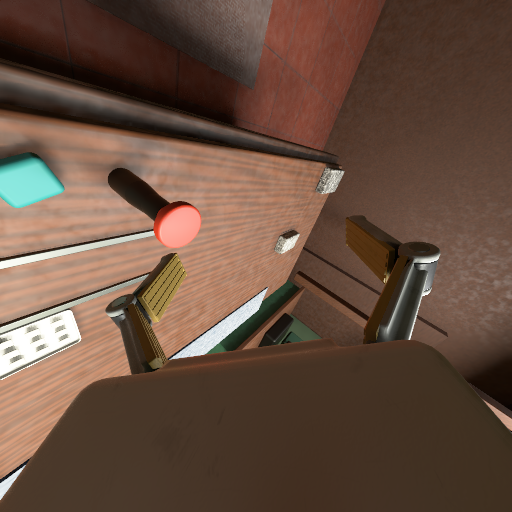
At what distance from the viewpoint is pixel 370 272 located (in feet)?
9.704

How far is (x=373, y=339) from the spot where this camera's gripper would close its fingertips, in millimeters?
114

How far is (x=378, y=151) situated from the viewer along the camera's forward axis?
2.486m

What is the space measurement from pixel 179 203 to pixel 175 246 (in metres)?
0.063

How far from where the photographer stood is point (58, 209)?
302 mm

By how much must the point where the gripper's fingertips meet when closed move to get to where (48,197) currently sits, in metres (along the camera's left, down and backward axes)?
(0.282, -0.072, -0.094)

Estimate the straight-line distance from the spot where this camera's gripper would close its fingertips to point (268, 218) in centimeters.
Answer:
69.2

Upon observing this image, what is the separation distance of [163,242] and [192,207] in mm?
61

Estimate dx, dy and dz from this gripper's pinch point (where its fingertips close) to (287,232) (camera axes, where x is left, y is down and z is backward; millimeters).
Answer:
(-170, -123, -921)

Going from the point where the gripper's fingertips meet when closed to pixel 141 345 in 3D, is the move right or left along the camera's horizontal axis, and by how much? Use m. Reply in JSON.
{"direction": "left", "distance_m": 0.054}

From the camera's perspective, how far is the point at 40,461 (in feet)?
0.137

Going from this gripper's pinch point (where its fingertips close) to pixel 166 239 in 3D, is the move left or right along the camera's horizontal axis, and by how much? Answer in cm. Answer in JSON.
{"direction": "left", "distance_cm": 12.3}

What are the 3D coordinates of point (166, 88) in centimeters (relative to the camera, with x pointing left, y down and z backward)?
(47.0, -88.0, -104.1)

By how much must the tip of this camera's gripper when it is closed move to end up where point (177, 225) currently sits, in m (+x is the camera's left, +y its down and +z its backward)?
(0.109, -0.034, -0.095)

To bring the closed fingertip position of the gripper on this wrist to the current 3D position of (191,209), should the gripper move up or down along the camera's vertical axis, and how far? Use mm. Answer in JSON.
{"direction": "up", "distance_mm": 56}

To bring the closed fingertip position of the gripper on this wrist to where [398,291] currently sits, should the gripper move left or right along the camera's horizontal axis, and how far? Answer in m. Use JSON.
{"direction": "right", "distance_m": 0.056}

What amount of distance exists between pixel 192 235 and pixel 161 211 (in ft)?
0.197

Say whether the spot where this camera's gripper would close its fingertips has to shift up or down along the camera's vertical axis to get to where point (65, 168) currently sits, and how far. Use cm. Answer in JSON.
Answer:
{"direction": "up", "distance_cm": 11.8}

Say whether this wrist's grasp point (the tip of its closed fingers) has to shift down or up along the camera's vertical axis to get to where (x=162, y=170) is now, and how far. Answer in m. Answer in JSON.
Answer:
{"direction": "up", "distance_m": 0.162}

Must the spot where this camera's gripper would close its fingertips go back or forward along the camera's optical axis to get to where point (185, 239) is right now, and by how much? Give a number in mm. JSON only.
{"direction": "forward", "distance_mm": 120}
